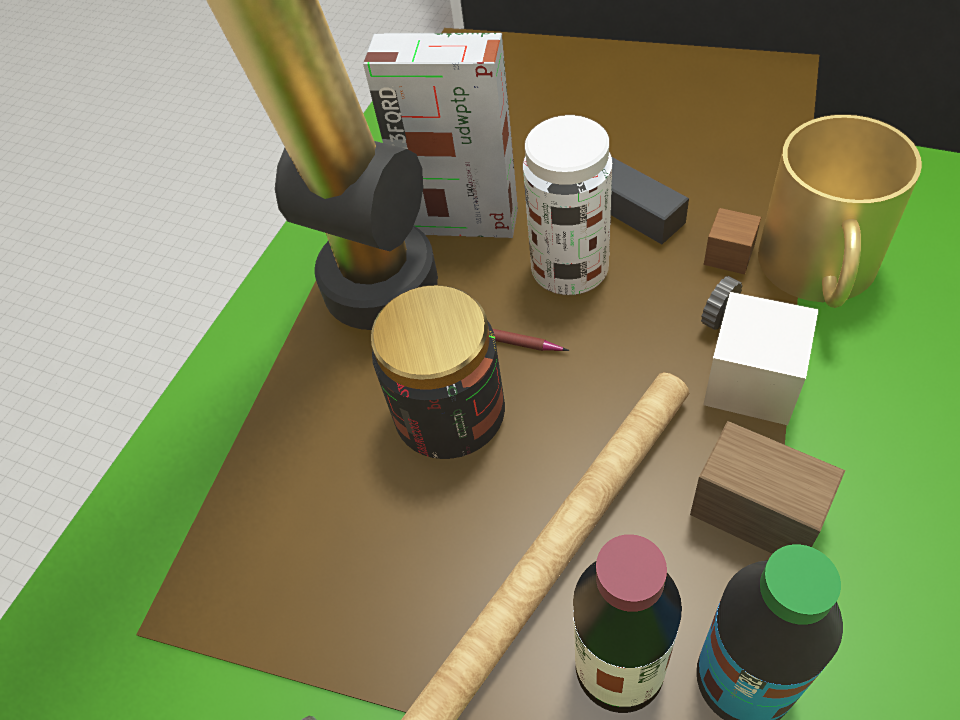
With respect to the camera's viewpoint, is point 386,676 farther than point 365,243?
No

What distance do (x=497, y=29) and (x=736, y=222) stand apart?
49.0 centimetres

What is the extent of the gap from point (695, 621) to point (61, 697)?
386 mm

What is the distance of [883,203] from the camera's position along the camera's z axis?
0.534 m

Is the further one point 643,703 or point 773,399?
point 773,399

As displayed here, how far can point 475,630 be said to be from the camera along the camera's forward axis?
0.476 metres

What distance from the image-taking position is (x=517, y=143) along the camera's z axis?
752mm

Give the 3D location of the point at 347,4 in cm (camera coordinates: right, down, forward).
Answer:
(-39.0, -104.6, 243.6)

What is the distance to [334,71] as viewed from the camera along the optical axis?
1.567 ft

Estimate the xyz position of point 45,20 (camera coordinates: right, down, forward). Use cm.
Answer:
(-134.4, -105.0, 256.2)

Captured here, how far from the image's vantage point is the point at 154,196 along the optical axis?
2027mm

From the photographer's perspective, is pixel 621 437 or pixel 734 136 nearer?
pixel 621 437

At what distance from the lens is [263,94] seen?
0.476m

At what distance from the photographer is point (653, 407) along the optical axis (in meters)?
0.548

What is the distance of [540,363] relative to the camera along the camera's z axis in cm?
60.9

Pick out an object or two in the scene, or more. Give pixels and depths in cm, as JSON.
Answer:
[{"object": "bottle", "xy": [771, 635], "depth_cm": 35.8}]

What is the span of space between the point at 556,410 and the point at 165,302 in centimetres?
145.0

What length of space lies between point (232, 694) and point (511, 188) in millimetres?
412
